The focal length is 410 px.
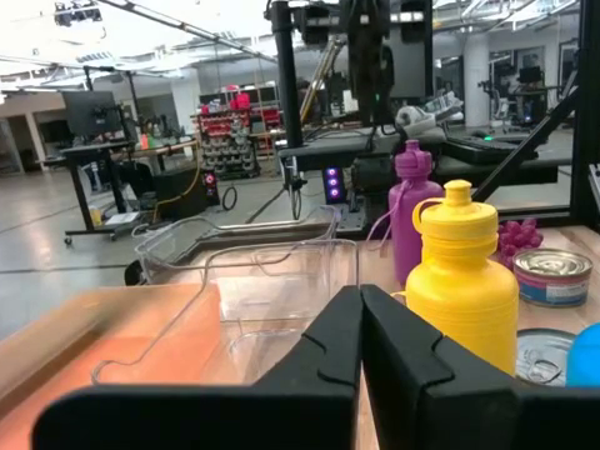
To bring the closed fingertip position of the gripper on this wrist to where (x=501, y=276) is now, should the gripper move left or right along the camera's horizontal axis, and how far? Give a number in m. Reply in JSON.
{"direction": "right", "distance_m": 0.109}

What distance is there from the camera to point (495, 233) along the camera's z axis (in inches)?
9.47

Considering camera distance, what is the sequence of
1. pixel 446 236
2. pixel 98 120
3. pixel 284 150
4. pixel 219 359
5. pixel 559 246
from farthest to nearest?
pixel 98 120, pixel 284 150, pixel 559 246, pixel 219 359, pixel 446 236

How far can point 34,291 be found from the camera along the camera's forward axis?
3218mm

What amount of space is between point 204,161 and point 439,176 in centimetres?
496.7

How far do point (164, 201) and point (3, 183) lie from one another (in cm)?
342.6

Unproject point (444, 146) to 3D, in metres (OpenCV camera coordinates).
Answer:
(0.423, -0.228, 1.162)

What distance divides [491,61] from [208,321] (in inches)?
217.80

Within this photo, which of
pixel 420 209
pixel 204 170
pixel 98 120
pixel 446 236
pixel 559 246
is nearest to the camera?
pixel 446 236

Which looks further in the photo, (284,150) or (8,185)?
(8,185)

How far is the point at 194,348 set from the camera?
416 millimetres

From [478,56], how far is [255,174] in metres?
3.289

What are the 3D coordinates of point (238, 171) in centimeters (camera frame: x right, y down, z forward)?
(-87.1, -75.5, 584.2)

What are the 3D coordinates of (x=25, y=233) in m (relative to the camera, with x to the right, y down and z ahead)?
(-3.272, 0.099, 4.998)

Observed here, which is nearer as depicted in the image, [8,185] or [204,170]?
[204,170]

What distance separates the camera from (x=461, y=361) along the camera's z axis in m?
0.063

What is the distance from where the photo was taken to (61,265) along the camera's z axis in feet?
12.207

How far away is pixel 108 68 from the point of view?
5.592 metres

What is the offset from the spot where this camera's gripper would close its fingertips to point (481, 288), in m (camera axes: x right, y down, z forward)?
(0.093, 0.018, 0.129)

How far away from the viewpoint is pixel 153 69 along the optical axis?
5.633 metres

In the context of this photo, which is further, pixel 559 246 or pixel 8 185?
pixel 8 185

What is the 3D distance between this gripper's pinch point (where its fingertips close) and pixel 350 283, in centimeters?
49.0

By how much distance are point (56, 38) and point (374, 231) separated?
20.437ft

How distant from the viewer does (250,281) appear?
646 millimetres

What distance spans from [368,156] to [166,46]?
18.590 ft

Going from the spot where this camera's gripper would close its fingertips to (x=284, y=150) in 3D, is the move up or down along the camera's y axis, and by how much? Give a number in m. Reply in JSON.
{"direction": "up", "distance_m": 0.232}

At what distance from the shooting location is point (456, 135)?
125.5cm
